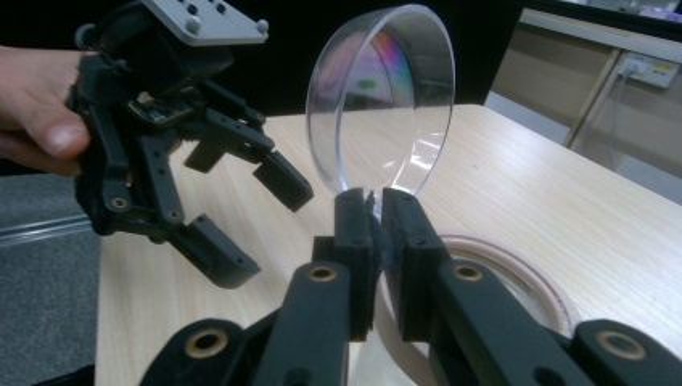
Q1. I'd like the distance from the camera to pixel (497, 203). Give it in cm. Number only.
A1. 37.3

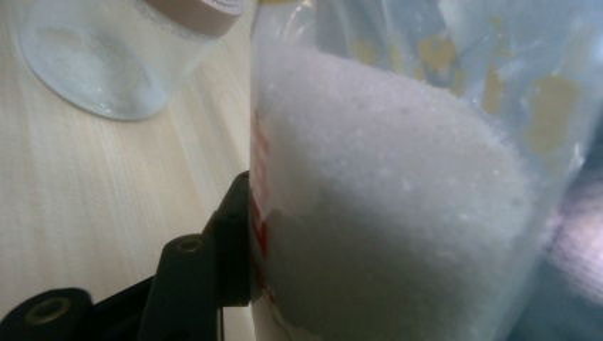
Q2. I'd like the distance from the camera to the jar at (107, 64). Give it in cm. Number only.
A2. 15.2

